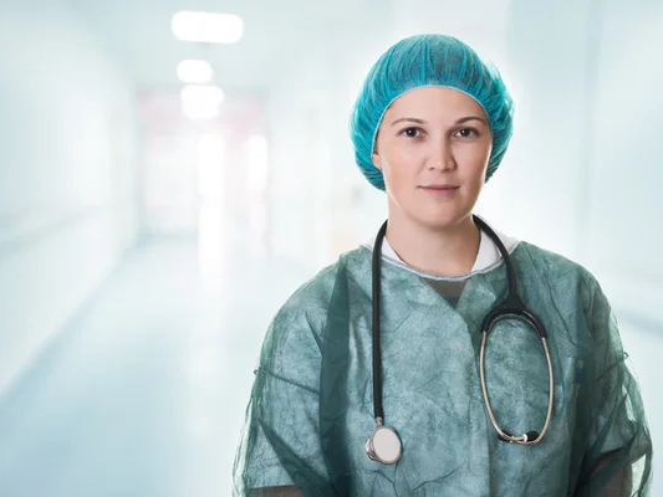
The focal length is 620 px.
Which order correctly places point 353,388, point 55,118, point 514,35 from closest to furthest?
point 353,388
point 514,35
point 55,118

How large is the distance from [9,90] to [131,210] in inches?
31.9

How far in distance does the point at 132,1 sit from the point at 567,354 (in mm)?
2132

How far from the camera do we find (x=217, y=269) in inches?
116

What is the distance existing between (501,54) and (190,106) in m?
1.35

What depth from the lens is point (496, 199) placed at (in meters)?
2.12

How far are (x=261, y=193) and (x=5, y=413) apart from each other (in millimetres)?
1574

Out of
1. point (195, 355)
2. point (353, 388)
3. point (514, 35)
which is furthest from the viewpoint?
point (195, 355)

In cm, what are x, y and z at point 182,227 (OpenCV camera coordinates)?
(-68, -9, 283)

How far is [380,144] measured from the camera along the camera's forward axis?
35.1 inches

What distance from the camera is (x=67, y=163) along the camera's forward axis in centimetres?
346

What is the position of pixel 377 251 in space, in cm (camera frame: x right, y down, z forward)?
(7, 0, 89)

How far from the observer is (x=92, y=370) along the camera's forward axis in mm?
2609

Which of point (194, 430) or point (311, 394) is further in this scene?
point (194, 430)

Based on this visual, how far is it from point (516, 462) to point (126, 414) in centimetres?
185

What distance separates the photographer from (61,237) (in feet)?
11.3

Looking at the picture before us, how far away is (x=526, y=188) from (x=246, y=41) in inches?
56.8

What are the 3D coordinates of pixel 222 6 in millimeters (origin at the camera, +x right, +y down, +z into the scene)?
(-435, -963, 2453)

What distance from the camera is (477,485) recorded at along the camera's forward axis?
770 millimetres

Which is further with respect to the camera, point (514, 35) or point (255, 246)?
point (255, 246)

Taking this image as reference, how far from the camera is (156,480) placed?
193 centimetres

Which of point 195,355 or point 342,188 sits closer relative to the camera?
point 195,355

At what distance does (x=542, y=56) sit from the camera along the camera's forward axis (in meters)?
1.92
